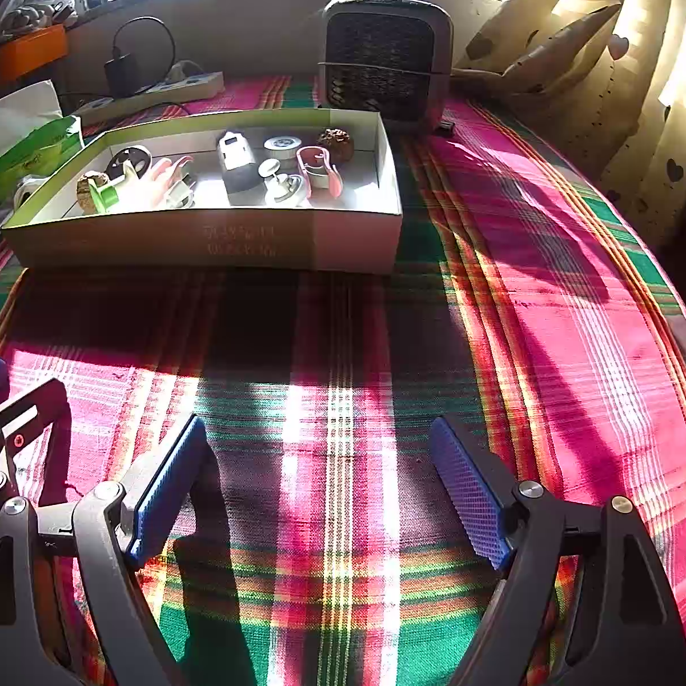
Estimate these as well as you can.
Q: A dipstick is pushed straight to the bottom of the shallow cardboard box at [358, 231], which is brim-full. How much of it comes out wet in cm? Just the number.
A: 3
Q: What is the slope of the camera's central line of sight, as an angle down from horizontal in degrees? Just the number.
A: 55
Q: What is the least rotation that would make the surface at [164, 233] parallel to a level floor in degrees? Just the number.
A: 90
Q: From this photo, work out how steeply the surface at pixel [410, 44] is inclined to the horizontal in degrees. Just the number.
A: 87
